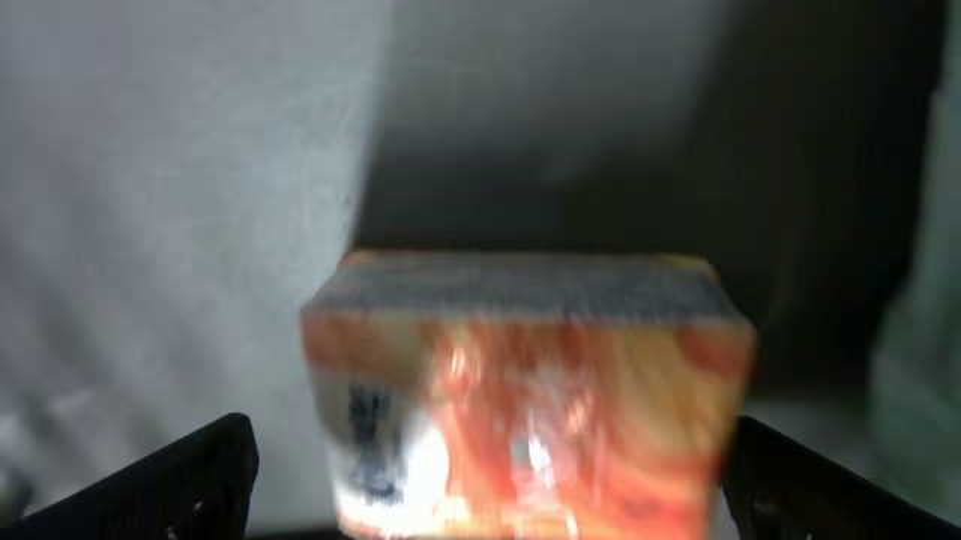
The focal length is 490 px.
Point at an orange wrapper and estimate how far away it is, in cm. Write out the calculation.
Location: (529, 375)
Edges: (317, 393), (739, 400)
Apparent size = sqrt((739 - 317)^2 + (400 - 393)^2) = 422 px
Real size ≈ 6.8 cm
Depth = focal length * real size / apparent size = 490 * 6.8 / 422 = 7.9 cm
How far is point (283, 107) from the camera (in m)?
0.09
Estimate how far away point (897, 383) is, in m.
0.10
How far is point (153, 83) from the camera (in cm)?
9.3
